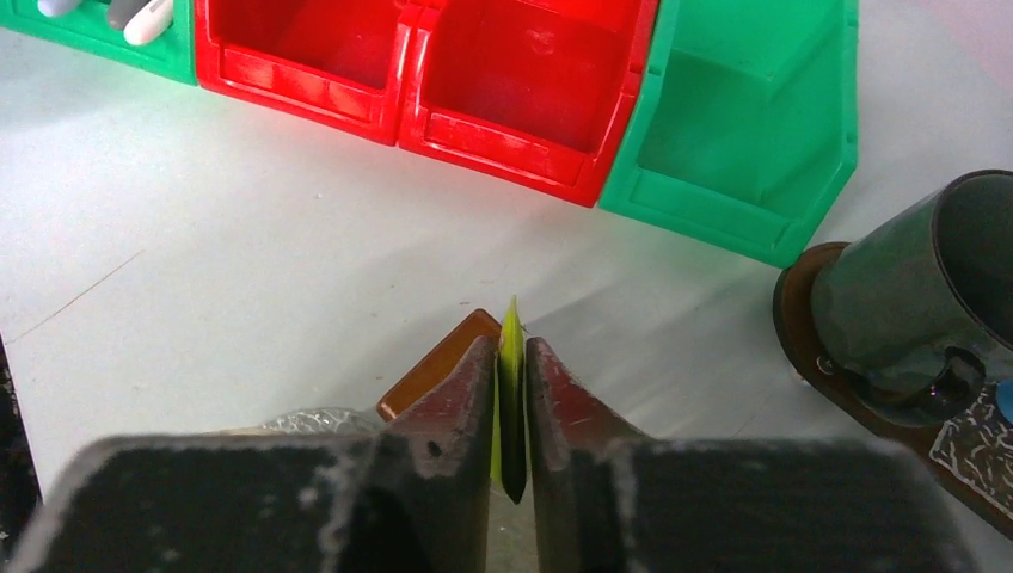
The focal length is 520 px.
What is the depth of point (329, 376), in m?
0.269
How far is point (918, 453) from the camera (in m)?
0.267
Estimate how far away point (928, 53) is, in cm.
41.1
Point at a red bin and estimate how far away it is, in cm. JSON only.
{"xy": [526, 71], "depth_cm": 35.5}
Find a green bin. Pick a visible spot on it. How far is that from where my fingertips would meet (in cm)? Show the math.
Where the fingertips would meet: at (508, 347), depth: about 14.9 cm
Green bin: at (736, 158), depth: about 34.8 cm
Ahead = object depth - fingertip depth = 34.8 - 14.9 = 19.9 cm
Right of the fingertips: about 15.4 cm
Down from the fingertips: about -10.6 cm
Straight-line distance = sqrt(ahead^2 + right^2 + down^2) = sqrt(19.9^2 + 15.4^2 + (-10.6)^2) = 27.3 cm
